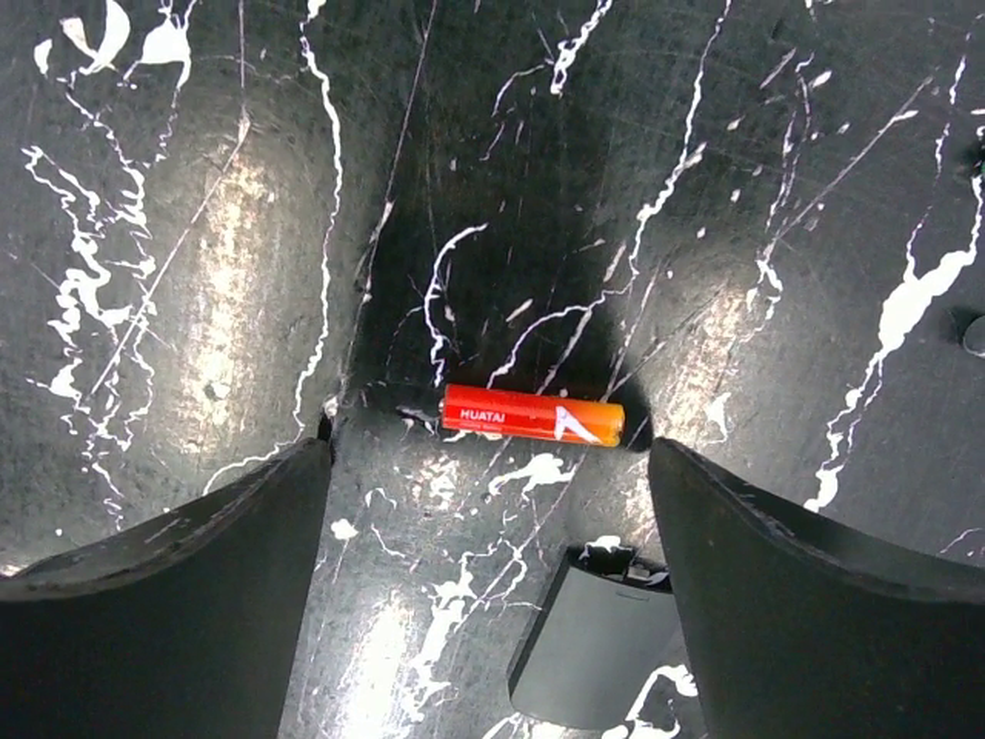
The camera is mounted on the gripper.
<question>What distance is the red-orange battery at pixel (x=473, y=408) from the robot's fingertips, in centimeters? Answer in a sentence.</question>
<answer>The gap from the gripper tips to the red-orange battery at pixel (x=473, y=408) is around 1.4 cm.</answer>
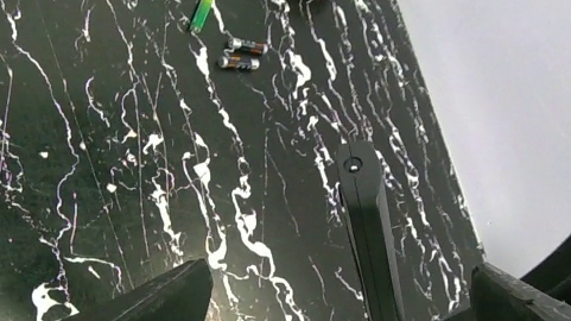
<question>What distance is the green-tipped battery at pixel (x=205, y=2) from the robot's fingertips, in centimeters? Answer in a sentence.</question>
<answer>The gap from the gripper tips to the green-tipped battery at pixel (x=205, y=2) is around 38.8 cm.</answer>
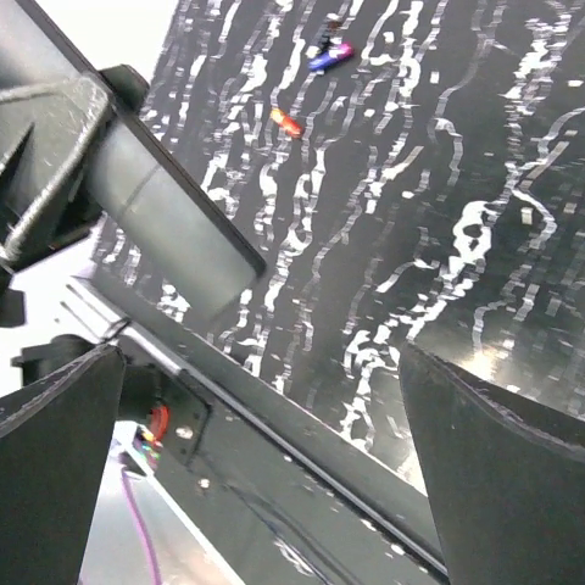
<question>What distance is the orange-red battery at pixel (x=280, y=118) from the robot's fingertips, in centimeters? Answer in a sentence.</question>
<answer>The gap from the gripper tips to the orange-red battery at pixel (x=280, y=118) is around 38.0 cm.</answer>
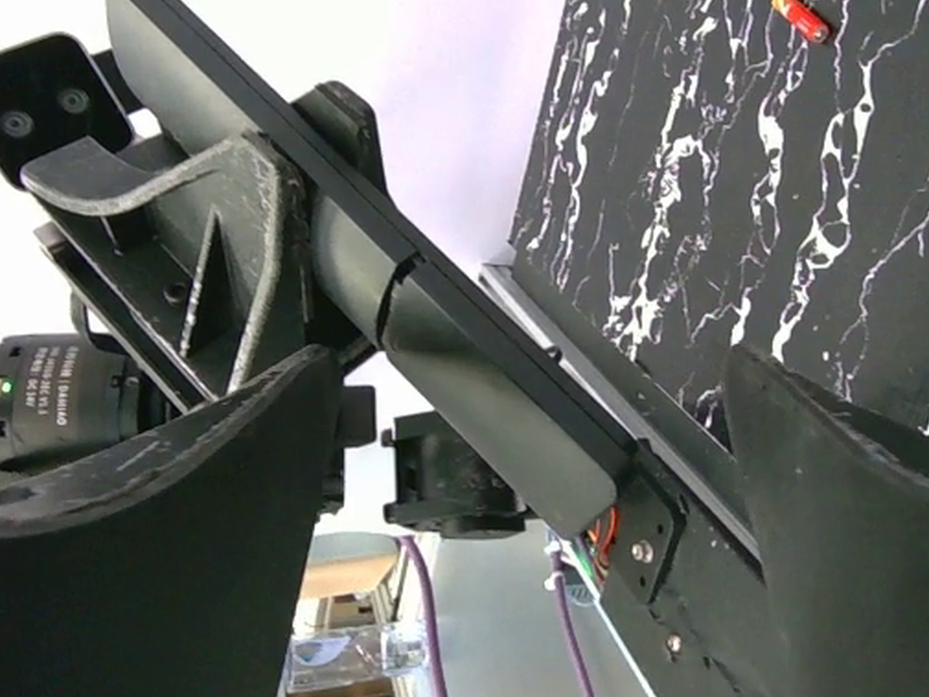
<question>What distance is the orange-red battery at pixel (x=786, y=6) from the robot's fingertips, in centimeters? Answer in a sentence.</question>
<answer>The gap from the gripper tips to the orange-red battery at pixel (x=786, y=6) is around 31.8 cm.</answer>
